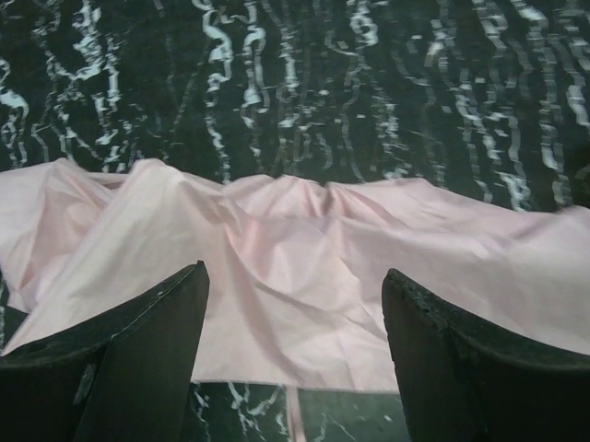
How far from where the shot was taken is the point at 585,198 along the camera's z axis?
1.472 feet

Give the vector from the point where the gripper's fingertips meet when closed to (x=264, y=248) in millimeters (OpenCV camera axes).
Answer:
(-18, -2, 101)

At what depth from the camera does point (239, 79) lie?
43.4 cm

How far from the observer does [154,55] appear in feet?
1.41

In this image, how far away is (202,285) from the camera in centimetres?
14.4

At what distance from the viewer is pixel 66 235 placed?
33.6 cm

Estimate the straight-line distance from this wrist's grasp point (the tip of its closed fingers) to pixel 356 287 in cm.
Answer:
11.2

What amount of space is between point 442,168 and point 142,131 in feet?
1.06

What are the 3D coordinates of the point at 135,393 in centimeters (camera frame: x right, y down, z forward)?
(-3.5, 3.7, 8.5)

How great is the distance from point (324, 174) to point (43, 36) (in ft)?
1.09

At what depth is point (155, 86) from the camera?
16.69 inches

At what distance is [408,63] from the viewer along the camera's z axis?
1.499ft

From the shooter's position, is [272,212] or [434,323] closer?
[434,323]

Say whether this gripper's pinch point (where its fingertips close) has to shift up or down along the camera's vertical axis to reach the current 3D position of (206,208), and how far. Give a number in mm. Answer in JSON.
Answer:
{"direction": "up", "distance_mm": 26}

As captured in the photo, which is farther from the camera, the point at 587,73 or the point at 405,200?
the point at 587,73

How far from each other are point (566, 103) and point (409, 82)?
194mm

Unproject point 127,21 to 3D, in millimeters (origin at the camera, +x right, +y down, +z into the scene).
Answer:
(-182, -218, 434)

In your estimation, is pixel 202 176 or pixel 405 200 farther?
pixel 202 176

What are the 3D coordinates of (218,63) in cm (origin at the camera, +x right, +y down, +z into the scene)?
(-8.3, -17.1, 43.5)

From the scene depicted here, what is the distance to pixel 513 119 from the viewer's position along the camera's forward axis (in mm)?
457

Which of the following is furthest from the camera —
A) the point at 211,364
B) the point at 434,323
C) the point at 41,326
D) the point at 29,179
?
the point at 29,179

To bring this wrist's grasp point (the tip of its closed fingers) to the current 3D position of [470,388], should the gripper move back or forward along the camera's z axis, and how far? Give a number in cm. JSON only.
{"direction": "back", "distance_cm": 7.7}

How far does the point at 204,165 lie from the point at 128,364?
348 mm

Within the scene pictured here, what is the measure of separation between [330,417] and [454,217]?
22.7cm

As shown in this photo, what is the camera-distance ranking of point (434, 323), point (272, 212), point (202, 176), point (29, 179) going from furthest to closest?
point (202, 176), point (29, 179), point (272, 212), point (434, 323)

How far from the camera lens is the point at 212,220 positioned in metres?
0.24

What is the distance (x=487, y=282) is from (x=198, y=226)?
0.557 feet
